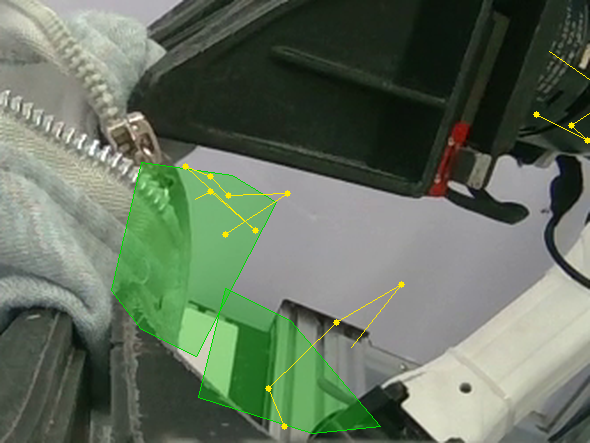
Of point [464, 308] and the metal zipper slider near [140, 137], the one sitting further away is point [464, 308].
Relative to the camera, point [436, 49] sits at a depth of 7.8 in.
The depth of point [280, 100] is 7.2 in.
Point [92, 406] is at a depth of 4.5 in.
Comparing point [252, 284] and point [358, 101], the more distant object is point [252, 284].
